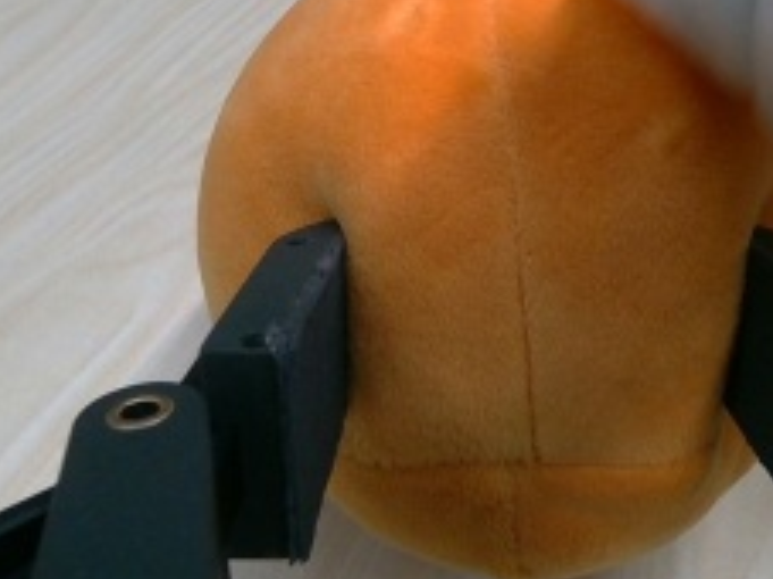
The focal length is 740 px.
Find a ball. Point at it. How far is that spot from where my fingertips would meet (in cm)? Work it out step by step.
Where the fingertips would meet: at (532, 274), depth ≈ 11.4 cm
Ball: at (515, 240), depth ≈ 8.5 cm
Forward = object depth - fingertip depth = 8.5 - 11.4 = -2.9 cm
Right of the fingertips ≈ -0.4 cm
Down from the fingertips ≈ -0.6 cm
Total distance = √(forward² + right² + down²) = √((-2.9)² + (-0.4)² + (-0.6)²) = 3.0 cm
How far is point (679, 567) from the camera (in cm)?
16.2
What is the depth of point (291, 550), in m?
0.072
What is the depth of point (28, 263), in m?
0.210
